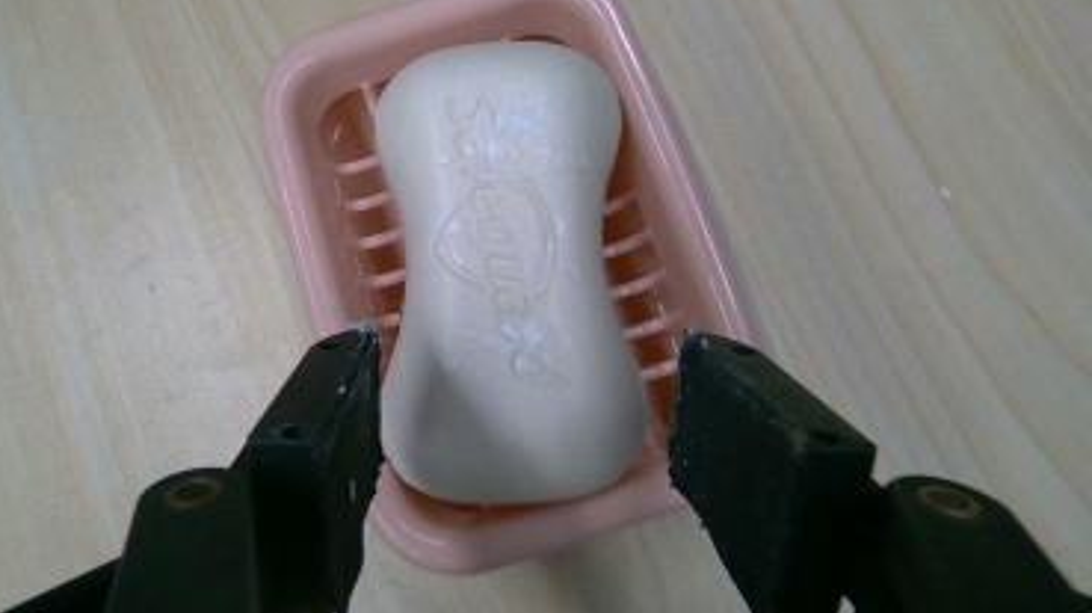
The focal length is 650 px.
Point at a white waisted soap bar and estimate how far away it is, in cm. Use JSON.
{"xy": [513, 410], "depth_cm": 11.3}
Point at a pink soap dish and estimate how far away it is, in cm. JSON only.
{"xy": [670, 279], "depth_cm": 14.1}
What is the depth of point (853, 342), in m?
0.159
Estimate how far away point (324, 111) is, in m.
0.144
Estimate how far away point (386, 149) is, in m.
0.131
